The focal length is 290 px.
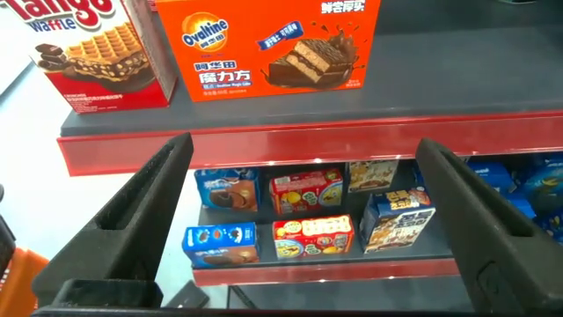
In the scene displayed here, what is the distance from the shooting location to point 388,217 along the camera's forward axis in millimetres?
494

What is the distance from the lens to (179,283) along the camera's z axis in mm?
1023

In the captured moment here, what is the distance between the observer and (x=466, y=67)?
0.304 metres

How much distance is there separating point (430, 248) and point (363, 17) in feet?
1.638

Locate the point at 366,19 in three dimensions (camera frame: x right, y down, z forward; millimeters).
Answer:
(65, -111, 229)

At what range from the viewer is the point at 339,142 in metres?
0.261

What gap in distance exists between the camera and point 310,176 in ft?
1.899

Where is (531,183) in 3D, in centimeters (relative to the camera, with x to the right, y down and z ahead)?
(51.4, 4.5, 60.4)

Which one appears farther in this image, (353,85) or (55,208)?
(55,208)

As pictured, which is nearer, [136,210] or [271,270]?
[136,210]

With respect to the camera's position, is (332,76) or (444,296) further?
(444,296)

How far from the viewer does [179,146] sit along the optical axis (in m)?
0.116

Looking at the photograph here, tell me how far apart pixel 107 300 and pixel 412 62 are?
32.9 cm

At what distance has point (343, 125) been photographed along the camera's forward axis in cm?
25.3

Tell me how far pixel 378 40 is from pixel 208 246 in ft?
1.373

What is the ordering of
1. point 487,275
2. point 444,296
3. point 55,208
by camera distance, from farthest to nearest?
point 55,208 → point 444,296 → point 487,275

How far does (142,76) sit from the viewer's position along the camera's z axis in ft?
0.813

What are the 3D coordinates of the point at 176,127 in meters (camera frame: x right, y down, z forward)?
(-0.096, -0.031, 0.261)

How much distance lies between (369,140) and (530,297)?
20.2 cm

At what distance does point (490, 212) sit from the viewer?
8.6cm

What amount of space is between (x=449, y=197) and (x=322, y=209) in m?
0.528

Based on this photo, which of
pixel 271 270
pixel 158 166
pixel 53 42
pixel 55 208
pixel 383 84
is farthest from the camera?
pixel 55 208

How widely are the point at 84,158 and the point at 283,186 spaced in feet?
1.179
